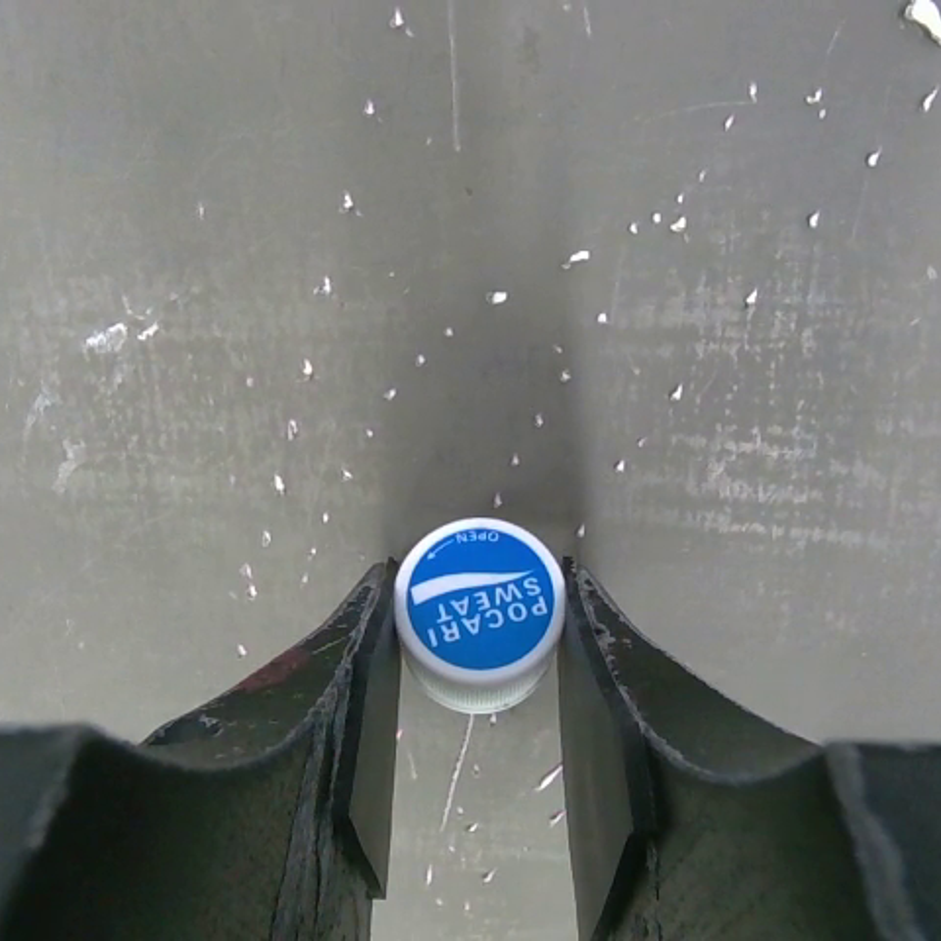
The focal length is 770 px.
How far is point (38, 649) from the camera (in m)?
0.16
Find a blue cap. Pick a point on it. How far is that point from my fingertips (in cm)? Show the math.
Where the fingertips would meet: at (486, 581), depth ≈ 14.9 cm
Blue cap: at (481, 612), depth ≈ 11.9 cm
Ahead = object depth - fingertip depth = 11.9 - 14.9 = -3.0 cm
Right of the fingertips ≈ 0.0 cm
Down from the fingertips ≈ 0.1 cm
Total distance = √(ahead² + right² + down²) = √((-3.0)² + 0.0² + 0.1²) = 3.0 cm
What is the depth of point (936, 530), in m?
0.14
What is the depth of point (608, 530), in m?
0.15
